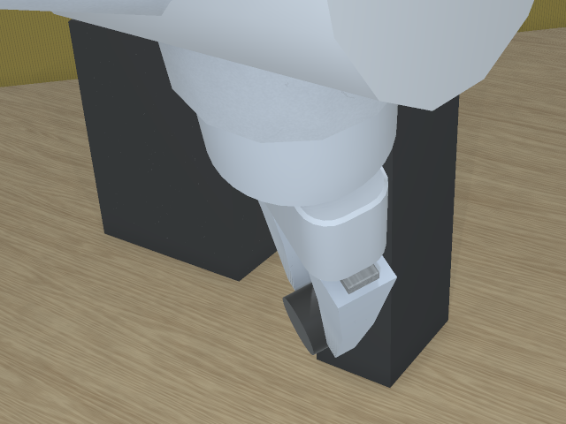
Which sits further from the lens, point 466,84 or point 456,185?
Options: point 456,185 | point 466,84
Answer: point 456,185
how far behind point 362,77, depth-wise, is point 312,218?
Options: 126 millimeters | 80 millimeters
Answer: 126 millimeters
Of the two, point 455,67 and point 65,135, which one is farther back?
Options: point 65,135 | point 455,67
Answer: point 65,135
